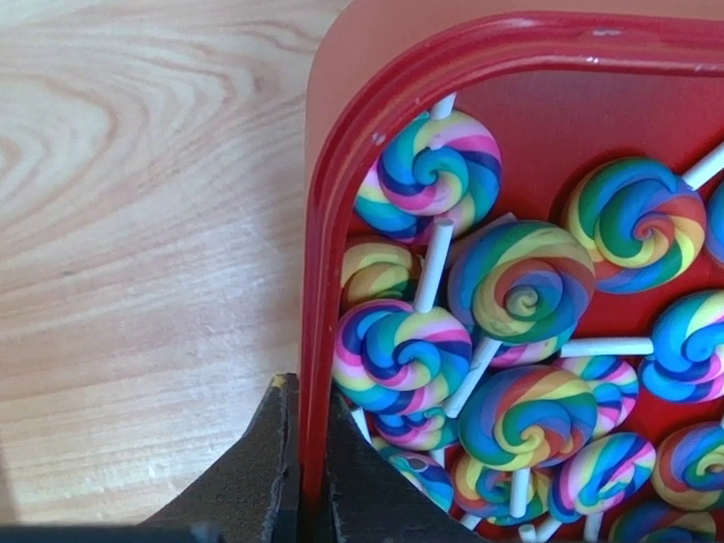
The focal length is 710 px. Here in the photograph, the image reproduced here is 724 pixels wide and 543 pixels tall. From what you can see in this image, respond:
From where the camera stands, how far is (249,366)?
22.0cm

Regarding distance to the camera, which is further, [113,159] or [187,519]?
[113,159]

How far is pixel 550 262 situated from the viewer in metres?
0.14

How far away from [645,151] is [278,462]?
91 mm

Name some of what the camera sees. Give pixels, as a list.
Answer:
- red tray (655, 27)

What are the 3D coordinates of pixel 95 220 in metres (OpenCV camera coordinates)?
(-0.081, -0.015, 0.212)

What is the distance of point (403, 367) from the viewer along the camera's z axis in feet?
0.46

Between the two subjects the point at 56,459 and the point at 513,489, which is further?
the point at 56,459

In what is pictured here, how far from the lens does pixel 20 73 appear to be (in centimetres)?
20.5

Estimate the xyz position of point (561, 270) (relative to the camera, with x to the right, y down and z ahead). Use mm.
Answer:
(37, 0, 136)

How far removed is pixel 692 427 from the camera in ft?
0.54

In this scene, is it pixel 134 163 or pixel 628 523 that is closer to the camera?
pixel 628 523

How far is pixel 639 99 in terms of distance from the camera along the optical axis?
0.13 m

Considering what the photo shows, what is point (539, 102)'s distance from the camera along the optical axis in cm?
13.0

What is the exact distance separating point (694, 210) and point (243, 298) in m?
0.13

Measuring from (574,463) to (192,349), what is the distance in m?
0.12

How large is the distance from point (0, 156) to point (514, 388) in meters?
0.16

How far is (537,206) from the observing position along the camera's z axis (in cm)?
14.1
